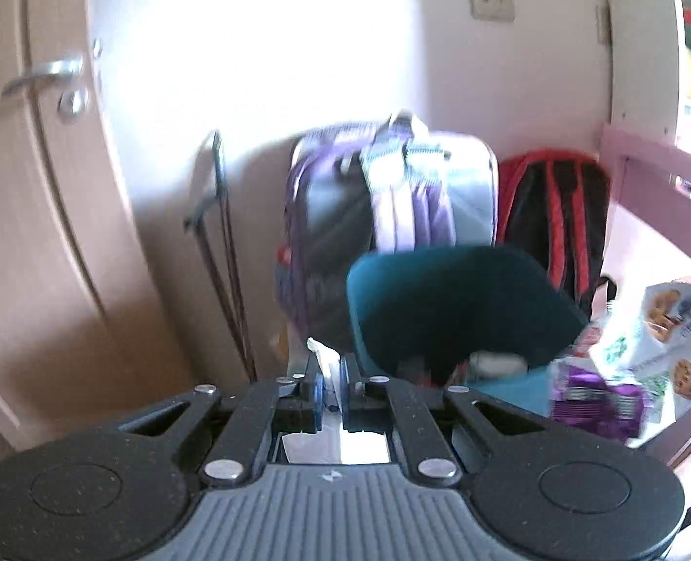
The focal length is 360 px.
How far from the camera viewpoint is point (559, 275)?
59.8 centimetres

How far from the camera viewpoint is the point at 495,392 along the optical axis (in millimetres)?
246

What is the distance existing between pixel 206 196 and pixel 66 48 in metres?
0.383

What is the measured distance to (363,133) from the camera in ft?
1.362

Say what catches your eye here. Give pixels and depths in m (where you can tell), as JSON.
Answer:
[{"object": "white crumpled paper scrap", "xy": [327, 360]}, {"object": "purple backpack", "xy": [384, 204], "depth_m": 0.426}, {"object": "door", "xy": [18, 195]}, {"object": "teal trash bin", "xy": [457, 301], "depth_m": 0.467}]

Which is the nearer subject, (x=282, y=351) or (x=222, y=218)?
(x=222, y=218)

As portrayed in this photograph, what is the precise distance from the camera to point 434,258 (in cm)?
43.8

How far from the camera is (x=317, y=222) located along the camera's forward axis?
0.455 m

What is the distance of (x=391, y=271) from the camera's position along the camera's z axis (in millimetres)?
436

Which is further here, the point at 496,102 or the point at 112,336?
the point at 112,336

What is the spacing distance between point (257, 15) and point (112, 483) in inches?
25.11

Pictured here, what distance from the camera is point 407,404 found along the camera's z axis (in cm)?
8.6

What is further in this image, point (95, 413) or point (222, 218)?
point (95, 413)

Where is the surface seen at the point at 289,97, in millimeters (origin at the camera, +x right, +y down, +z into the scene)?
(-92, -306, 549)

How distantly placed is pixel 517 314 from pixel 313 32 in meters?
0.523

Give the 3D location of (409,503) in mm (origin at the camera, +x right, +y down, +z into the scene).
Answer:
(11, 36, 50)

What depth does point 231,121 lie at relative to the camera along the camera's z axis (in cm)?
56.2

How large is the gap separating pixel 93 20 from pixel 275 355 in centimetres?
81.2
